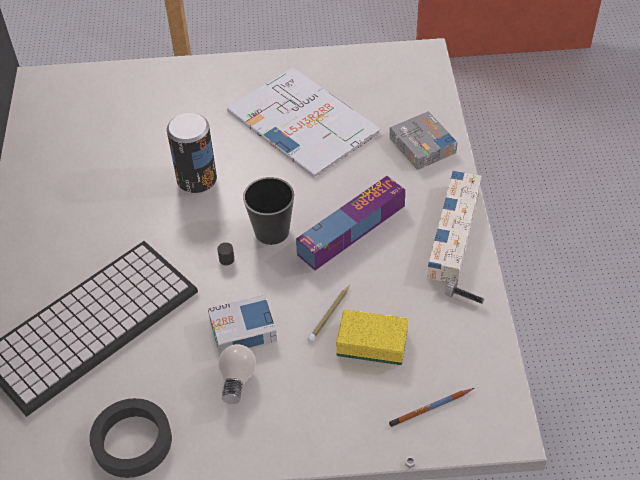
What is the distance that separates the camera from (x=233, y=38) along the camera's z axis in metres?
2.845

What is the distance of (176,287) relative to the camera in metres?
1.470

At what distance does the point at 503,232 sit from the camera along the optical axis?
2.355 meters

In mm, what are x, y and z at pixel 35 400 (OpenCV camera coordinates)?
(-387, 218, 1356)

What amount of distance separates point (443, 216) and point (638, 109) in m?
1.308

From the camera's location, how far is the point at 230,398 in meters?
1.333

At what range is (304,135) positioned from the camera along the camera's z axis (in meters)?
1.680

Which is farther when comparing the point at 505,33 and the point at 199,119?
the point at 505,33

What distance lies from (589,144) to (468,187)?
109.1 centimetres

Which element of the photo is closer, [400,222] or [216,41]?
[400,222]

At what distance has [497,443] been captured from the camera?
4.304 ft

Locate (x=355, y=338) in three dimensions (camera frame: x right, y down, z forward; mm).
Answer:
(49, 137, 1385)

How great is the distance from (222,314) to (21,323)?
0.982ft

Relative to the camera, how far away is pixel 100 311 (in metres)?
1.446

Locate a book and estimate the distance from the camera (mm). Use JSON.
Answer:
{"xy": [304, 121], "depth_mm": 1702}

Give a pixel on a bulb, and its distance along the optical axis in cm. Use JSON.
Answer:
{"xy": [235, 371], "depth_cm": 134.4}

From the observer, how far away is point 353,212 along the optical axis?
1.524m

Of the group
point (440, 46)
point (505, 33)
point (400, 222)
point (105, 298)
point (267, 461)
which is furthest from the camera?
point (505, 33)

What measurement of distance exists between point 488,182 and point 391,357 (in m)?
1.165
